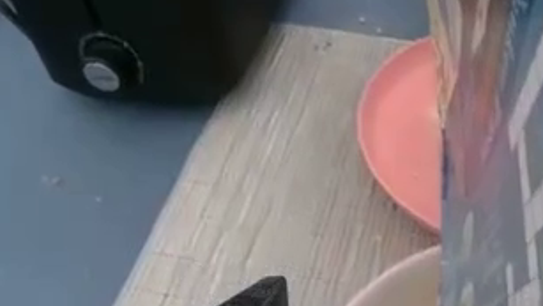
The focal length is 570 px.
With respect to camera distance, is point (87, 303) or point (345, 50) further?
point (345, 50)

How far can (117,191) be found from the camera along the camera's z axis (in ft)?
1.248

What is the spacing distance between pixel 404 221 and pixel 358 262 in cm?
4.0

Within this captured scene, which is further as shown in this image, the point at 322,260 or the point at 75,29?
the point at 75,29

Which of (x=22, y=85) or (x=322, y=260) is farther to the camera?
(x=22, y=85)

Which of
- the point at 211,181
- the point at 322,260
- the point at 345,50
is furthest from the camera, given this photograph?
the point at 345,50

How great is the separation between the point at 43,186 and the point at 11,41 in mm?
166

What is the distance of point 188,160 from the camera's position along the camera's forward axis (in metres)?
0.392

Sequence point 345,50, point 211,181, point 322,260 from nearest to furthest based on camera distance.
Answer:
point 322,260
point 211,181
point 345,50

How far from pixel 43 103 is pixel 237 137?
148 mm

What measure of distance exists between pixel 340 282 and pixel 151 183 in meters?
0.142

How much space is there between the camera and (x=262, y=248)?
13.05 inches

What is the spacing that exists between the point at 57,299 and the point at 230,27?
19.2 centimetres

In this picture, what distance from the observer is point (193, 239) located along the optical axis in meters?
0.342

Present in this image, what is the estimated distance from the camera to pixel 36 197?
1.266ft

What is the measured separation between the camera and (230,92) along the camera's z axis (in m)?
0.432

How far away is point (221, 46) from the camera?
38.8 centimetres

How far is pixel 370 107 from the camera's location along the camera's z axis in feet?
1.299

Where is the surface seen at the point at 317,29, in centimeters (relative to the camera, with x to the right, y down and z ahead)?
(3.9, -9.9, 47.3)

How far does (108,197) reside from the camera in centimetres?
37.8

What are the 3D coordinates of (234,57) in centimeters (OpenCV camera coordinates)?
(-2.3, -6.3, 40.2)

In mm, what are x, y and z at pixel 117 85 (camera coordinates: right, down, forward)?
(-93, -41, 387)

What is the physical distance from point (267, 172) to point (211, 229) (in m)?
0.053
